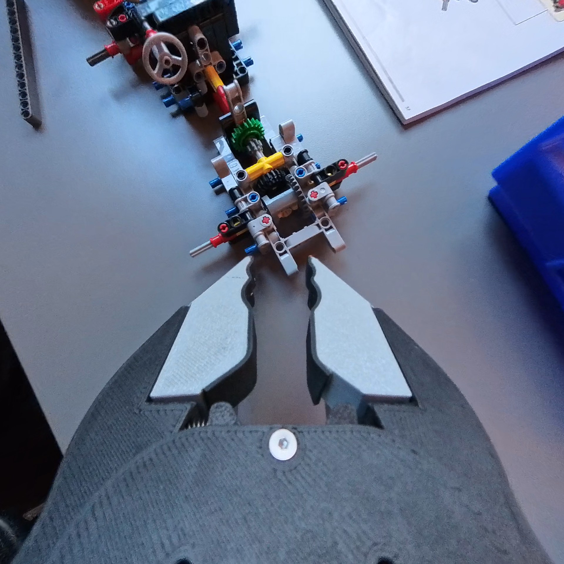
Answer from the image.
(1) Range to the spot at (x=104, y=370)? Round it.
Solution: roughly 15 cm
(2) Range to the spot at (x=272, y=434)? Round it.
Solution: roughly 5 cm
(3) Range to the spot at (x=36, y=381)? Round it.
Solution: roughly 15 cm
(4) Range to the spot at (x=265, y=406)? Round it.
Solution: roughly 15 cm
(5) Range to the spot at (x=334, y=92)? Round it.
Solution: roughly 18 cm
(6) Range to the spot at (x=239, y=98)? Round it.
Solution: roughly 13 cm
